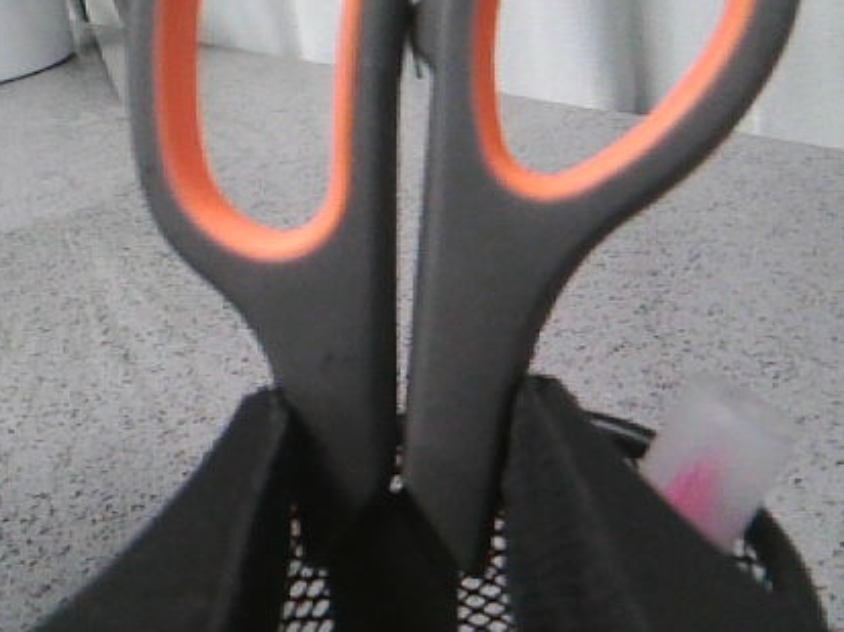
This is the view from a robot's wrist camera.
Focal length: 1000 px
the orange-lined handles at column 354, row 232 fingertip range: 0.035 m
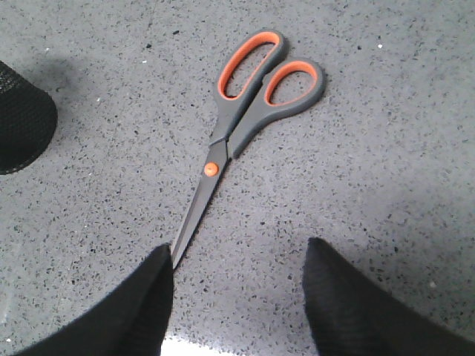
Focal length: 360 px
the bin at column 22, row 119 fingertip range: 0.257 m
